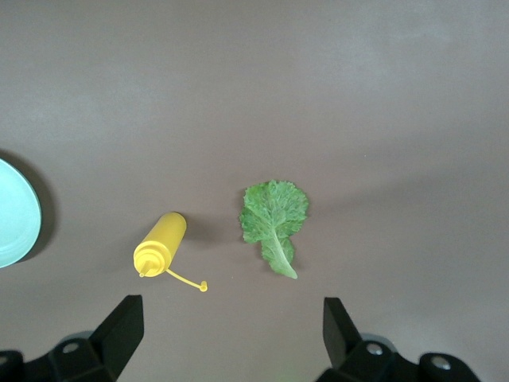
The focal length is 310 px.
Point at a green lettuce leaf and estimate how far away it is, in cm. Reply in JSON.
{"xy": [275, 215], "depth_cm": 51.4}
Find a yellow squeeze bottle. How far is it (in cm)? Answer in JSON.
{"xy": [160, 243], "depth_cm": 39.1}
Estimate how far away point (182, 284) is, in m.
0.553
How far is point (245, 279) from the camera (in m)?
0.560
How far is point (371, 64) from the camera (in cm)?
48.6
